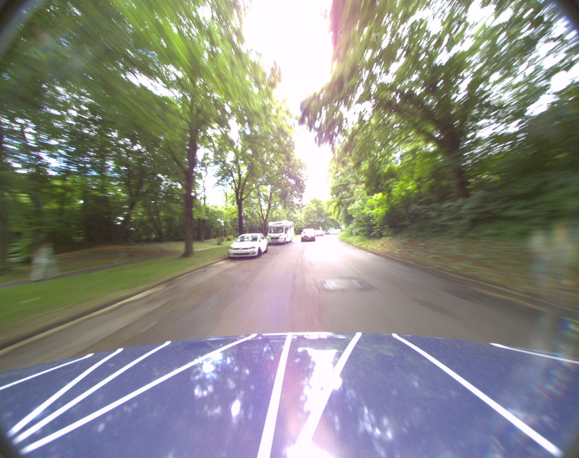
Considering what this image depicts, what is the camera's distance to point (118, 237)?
61.8 ft

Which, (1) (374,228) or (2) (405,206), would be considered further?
(1) (374,228)

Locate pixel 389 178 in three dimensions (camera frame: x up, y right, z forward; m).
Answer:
(3.23, 6.12, 12.56)

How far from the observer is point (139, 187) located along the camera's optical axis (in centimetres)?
2020

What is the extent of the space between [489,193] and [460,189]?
1175 millimetres

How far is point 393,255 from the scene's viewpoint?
10.3 m

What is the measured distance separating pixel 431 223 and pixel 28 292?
17.0 meters

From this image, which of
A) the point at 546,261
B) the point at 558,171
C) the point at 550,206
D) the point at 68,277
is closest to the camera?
the point at 546,261

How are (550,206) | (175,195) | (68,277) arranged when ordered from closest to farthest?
(550,206) → (68,277) → (175,195)

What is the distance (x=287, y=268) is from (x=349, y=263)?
120 inches

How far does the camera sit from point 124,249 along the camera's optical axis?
58.9ft

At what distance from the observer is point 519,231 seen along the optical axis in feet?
19.8

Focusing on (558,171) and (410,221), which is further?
(410,221)

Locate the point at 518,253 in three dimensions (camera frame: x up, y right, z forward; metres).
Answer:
(-0.61, 6.36, 5.68)

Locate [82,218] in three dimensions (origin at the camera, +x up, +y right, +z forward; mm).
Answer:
(1099, -17545, 17120)

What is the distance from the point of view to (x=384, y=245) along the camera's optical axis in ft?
41.9

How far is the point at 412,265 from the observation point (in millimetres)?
7907

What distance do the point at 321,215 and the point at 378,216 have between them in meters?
60.9

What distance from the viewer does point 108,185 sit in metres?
19.0

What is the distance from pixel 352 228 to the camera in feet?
66.8

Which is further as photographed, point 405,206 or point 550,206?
point 405,206

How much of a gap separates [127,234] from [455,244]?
88.8 ft

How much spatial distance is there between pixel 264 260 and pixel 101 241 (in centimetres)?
1707
